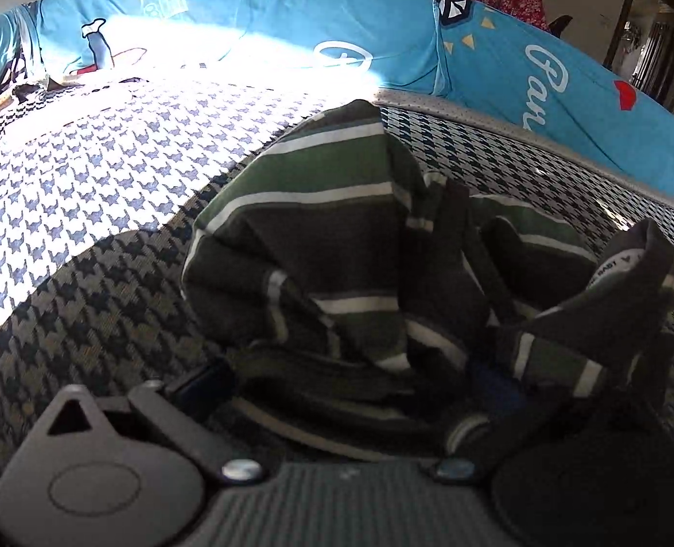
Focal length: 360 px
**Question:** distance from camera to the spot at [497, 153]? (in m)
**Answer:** 0.370

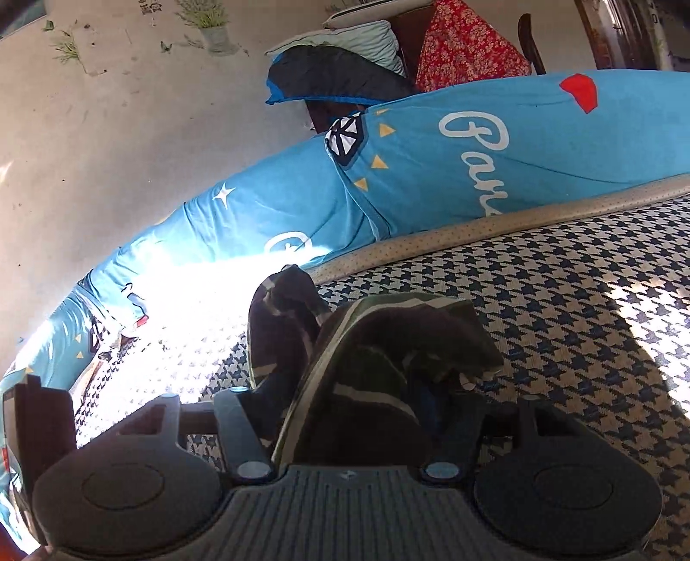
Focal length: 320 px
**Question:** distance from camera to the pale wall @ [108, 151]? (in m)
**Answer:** 0.721

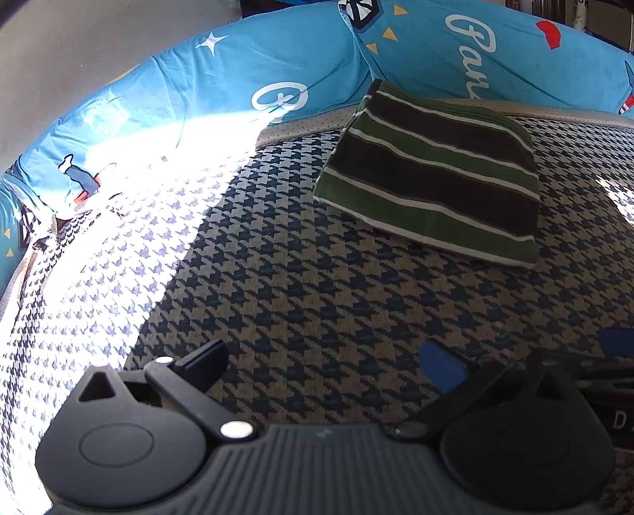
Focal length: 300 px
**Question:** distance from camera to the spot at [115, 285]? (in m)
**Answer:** 0.264

